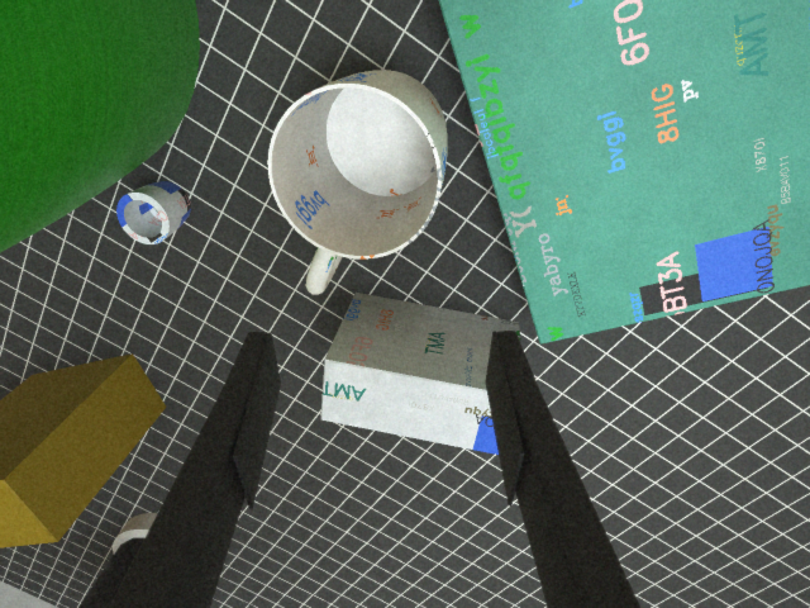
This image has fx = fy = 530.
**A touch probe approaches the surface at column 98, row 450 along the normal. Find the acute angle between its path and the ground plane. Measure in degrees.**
~0 degrees

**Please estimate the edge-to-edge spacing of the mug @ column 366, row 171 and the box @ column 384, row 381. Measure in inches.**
~1.0 inches

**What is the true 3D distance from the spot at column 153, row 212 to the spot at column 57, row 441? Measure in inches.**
~5.8 inches

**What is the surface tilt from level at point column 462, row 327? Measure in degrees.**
~90 degrees

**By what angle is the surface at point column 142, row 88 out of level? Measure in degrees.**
~86 degrees

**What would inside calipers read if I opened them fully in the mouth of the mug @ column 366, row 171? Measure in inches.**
~2.7 inches

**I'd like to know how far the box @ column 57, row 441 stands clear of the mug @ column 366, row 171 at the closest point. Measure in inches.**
~7.1 inches

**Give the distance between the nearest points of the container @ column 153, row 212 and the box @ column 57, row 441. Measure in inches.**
~4.5 inches

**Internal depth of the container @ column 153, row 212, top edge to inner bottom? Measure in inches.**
~0.9 inches

